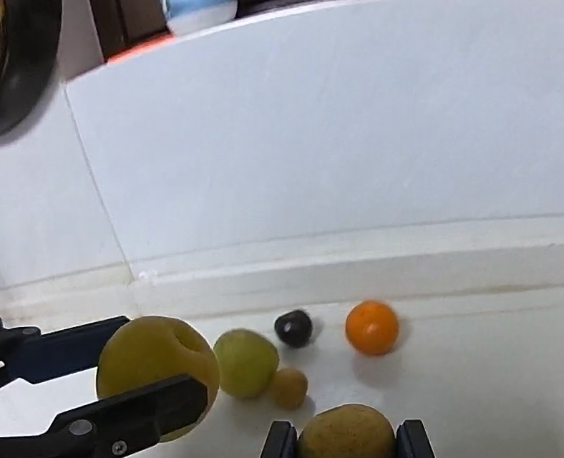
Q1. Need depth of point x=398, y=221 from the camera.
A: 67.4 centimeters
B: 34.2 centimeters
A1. B

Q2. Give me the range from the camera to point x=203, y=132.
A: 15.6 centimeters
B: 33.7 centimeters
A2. B

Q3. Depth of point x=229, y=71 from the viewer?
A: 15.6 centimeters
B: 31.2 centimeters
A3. B

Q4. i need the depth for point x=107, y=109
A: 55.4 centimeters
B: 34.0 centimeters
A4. B

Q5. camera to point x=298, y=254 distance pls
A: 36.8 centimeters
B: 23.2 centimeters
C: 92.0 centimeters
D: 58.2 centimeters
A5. A

